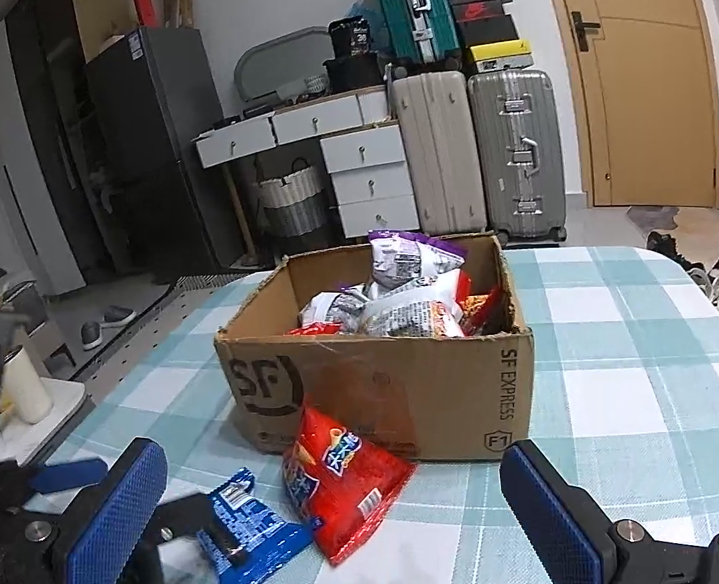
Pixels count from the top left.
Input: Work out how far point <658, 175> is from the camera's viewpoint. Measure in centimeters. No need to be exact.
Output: about 175 cm
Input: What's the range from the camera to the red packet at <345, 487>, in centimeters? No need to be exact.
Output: about 22 cm
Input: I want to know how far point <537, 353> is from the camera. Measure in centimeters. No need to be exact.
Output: about 34 cm
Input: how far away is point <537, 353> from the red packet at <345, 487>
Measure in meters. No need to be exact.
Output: about 0.21 m
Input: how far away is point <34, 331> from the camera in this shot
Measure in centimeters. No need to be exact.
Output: about 138 cm
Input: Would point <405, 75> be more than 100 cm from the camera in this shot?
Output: yep
